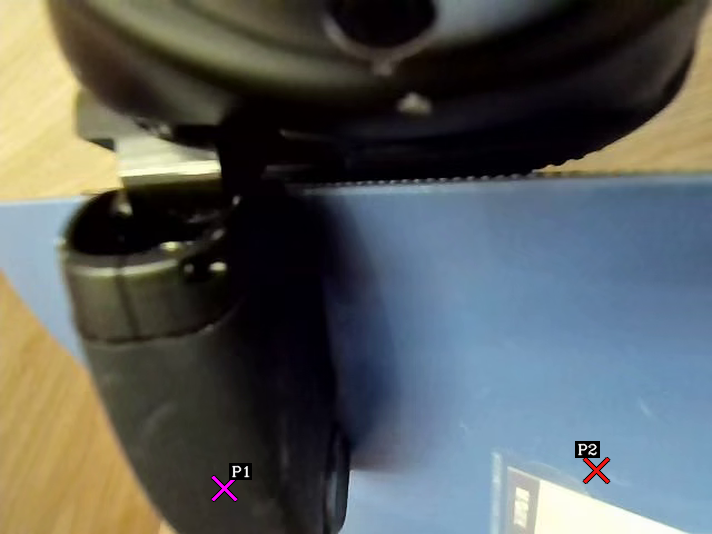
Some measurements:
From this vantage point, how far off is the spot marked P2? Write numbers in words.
eight centimetres
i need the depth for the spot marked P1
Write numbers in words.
six centimetres
